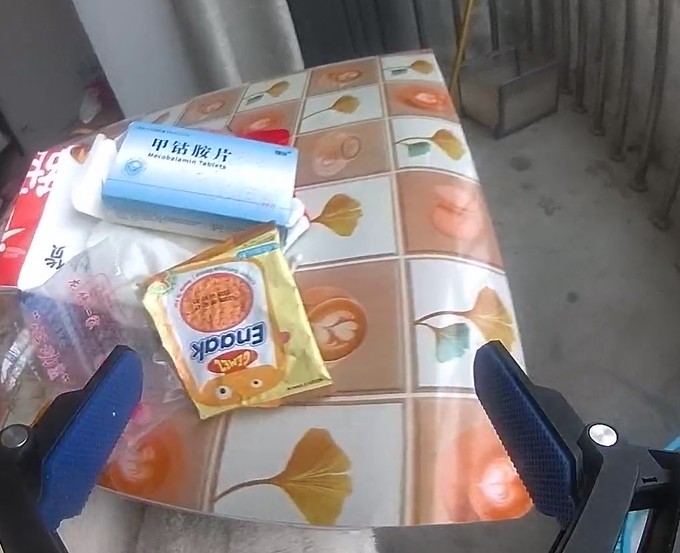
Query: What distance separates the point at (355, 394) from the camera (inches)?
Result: Around 7.6 inches
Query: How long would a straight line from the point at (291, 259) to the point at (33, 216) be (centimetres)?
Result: Around 19.0 centimetres
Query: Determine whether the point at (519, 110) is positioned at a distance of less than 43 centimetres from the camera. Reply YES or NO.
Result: NO
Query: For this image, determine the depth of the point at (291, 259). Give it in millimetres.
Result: Around 265 millimetres
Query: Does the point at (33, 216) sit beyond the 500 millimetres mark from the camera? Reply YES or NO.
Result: NO
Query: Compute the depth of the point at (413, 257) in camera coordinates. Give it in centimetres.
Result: Around 24.6 centimetres
